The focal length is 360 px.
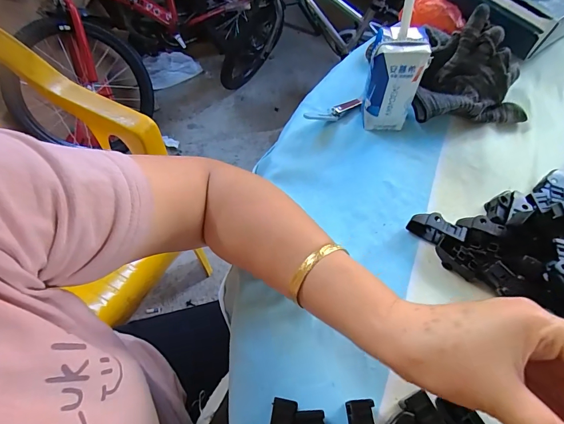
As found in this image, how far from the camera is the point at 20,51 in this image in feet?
2.480

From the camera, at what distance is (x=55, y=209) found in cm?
19.5

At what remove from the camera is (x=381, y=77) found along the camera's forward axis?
0.361 metres

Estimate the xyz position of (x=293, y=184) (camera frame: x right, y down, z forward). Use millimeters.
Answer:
(12, -29, 373)

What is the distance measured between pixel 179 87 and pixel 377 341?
1.814 m

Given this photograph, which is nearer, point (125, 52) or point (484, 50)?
point (484, 50)

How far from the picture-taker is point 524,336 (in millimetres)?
181

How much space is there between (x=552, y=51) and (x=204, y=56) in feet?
5.520

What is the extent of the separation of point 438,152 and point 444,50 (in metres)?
0.121

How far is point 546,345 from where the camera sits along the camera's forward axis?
181 millimetres

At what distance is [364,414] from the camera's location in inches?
9.76

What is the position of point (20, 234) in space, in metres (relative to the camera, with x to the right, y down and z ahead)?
(-0.132, 0.011, 0.180)

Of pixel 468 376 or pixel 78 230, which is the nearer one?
pixel 468 376

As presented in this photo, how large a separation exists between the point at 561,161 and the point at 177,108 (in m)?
1.570

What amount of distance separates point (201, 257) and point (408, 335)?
3.228 ft

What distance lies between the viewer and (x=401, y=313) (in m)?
0.207

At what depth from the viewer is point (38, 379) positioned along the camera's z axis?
0.179 m

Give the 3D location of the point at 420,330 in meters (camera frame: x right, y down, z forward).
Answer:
(0.075, 0.065, 0.194)

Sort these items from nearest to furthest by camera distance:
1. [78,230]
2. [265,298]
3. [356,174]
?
[78,230]
[265,298]
[356,174]

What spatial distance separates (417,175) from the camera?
0.382m

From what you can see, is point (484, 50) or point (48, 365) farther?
point (484, 50)

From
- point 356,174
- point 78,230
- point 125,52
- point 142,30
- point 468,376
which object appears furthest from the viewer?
point 142,30

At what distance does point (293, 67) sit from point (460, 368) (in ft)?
6.087
